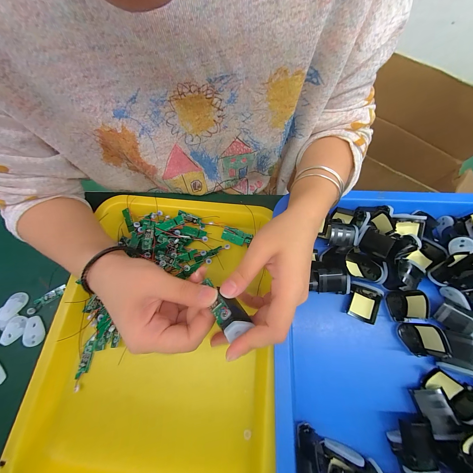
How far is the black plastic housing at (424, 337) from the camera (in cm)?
23.0
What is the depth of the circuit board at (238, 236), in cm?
29.5
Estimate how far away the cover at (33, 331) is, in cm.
25.9
